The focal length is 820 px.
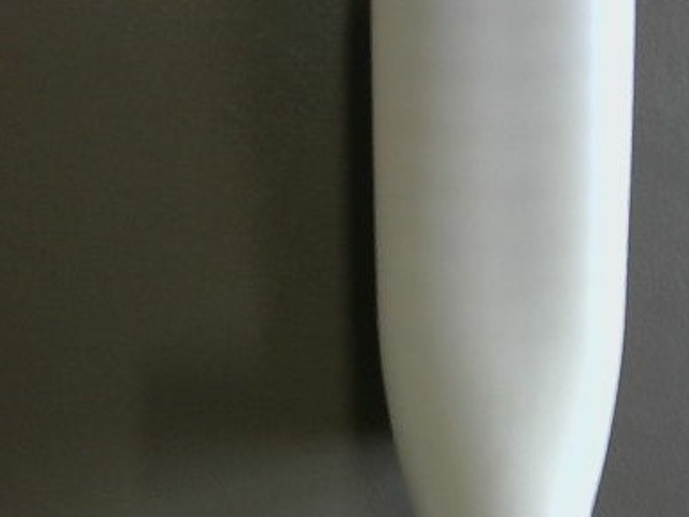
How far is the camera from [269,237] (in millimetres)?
183

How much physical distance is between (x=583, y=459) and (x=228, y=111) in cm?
10.7

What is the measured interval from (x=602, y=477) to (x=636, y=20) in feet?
0.329

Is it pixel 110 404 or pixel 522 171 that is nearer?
pixel 522 171

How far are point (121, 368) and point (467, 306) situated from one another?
96 mm

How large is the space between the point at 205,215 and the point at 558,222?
0.089 m

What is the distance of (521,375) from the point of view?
0.118 metres

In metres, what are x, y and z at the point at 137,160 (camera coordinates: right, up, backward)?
(-0.045, 0.021, -0.185)

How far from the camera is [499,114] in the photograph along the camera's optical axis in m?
0.122

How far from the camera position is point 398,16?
13.1cm

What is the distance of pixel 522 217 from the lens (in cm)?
12.0

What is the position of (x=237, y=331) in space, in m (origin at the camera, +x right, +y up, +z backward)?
(-0.024, -0.016, -0.184)

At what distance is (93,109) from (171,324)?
0.163ft

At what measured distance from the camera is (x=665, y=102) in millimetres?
173

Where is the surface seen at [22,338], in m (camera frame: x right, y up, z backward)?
(-0.071, -0.018, -0.189)

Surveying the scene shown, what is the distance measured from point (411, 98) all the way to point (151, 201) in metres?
0.078

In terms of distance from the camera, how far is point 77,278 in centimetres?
18.7

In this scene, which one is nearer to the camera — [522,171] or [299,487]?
[522,171]

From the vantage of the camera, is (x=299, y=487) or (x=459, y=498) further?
(x=299, y=487)

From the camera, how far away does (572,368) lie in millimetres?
120

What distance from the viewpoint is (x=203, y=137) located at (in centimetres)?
18.4
